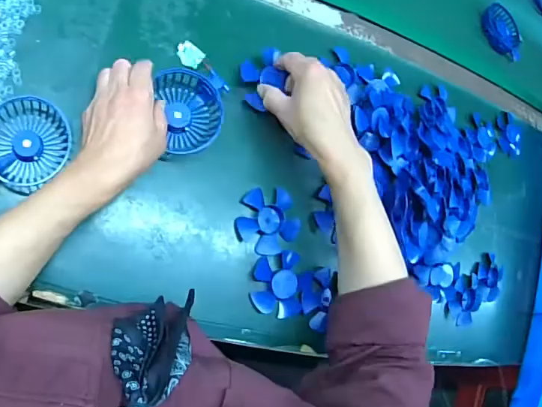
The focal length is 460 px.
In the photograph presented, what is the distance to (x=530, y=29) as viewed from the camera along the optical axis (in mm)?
786

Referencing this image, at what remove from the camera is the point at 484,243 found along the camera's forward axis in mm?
665

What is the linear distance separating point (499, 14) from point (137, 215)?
73.2 centimetres

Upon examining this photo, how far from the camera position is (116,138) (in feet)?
1.24

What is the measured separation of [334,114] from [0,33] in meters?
0.36

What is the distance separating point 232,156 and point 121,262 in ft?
0.54

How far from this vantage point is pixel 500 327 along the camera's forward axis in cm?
66.5

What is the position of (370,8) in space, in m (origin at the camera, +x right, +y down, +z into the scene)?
(0.159, -0.265, 0.618)

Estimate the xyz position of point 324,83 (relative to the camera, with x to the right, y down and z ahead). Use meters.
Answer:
(0.055, -0.112, 0.436)

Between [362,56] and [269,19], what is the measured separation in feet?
0.46

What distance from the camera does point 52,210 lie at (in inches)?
14.02

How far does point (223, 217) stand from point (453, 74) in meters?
0.44

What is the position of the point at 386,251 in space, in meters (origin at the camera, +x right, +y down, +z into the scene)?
(0.115, 0.048, 0.439)

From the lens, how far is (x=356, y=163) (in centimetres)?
43.7

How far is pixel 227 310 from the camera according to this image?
48.0 centimetres

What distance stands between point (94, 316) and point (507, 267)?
2.072 ft

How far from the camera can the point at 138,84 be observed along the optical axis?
399 mm

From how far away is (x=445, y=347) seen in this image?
602mm
